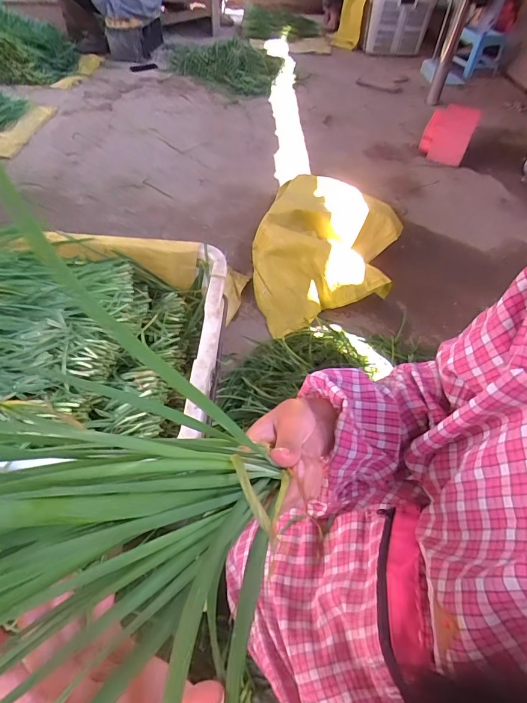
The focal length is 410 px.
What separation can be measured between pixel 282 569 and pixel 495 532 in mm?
215

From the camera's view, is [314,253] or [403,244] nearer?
[314,253]

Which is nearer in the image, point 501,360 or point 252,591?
point 252,591

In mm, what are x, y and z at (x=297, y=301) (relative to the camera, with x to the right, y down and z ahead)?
(96, -140, 1149)

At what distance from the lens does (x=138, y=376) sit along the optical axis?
0.62 meters

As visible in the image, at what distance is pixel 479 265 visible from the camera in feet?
4.43

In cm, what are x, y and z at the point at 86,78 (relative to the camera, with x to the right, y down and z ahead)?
(-89.3, -137.5, 205.6)

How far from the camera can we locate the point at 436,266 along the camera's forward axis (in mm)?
1343

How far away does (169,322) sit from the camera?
0.76 meters

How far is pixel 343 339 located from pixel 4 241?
28.93 inches

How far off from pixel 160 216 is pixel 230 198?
0.27m

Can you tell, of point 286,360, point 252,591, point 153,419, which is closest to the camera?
point 252,591

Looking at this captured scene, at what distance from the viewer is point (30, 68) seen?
198.8cm

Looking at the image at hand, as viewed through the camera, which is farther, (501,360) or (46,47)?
(46,47)

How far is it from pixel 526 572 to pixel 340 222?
3.716ft

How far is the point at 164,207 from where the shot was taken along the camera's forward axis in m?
1.48

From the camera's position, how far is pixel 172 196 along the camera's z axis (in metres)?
1.52

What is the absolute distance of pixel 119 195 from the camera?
1529mm

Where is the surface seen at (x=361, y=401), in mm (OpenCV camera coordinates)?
(86, 43, 357)

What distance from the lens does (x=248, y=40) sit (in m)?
2.24

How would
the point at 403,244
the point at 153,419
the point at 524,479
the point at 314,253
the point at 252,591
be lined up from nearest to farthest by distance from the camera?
the point at 252,591 < the point at 524,479 < the point at 153,419 < the point at 314,253 < the point at 403,244

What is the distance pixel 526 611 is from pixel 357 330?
38.62 inches

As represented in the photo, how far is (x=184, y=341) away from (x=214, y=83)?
177.9 cm
